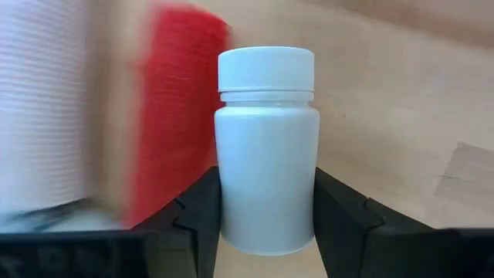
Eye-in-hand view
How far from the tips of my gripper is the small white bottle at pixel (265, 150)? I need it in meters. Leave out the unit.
0.034
